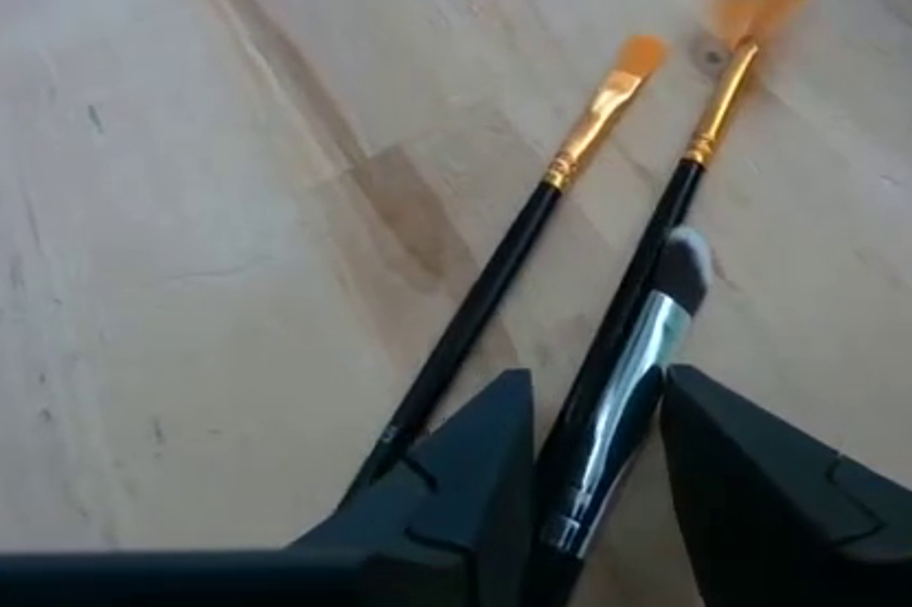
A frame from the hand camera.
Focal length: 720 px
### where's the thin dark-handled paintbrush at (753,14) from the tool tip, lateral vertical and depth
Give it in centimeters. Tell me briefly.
Looks like 3.1 centimeters to the right, 5.6 centimeters up and 5.7 centimeters forward.

